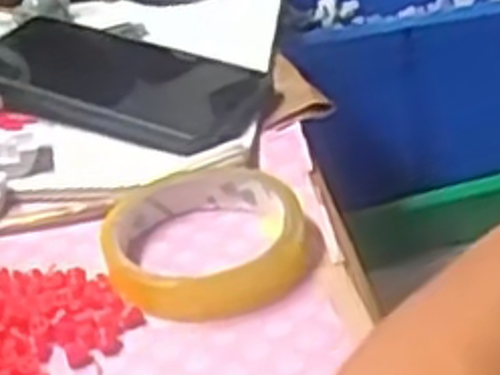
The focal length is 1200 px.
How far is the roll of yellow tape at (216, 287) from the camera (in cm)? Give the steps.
Opposite edges: (100, 245), (318, 245)
True size ≈ 9.7 cm
Size in pixels = 318 - 100 = 218 px
Distance = focal length × true size / size in pixels = 1200 × 9.7 / 218 = 53.4 cm
